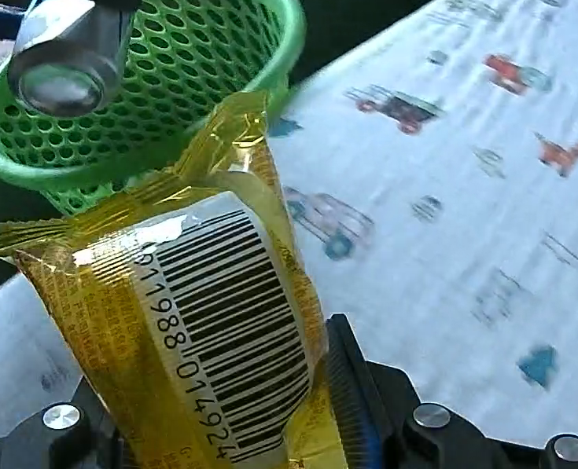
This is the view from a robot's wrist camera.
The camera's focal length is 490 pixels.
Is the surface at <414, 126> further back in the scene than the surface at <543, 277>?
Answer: Yes.
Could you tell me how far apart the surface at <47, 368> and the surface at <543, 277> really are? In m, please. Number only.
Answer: 0.230
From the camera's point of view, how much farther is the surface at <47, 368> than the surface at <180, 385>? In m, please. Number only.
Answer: 0.122
